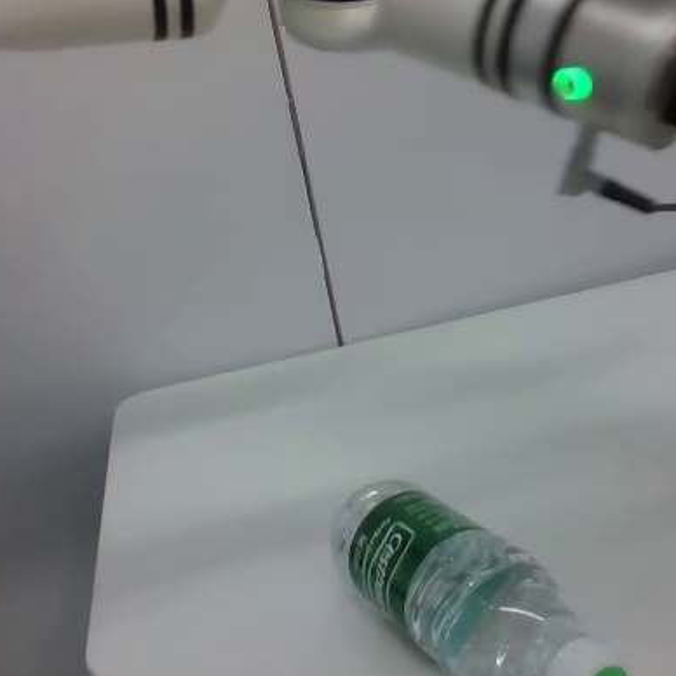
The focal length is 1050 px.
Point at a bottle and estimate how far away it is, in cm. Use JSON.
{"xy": [469, 596], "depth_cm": 44.0}
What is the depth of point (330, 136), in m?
0.863
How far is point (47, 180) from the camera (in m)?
0.820
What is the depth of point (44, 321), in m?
0.860
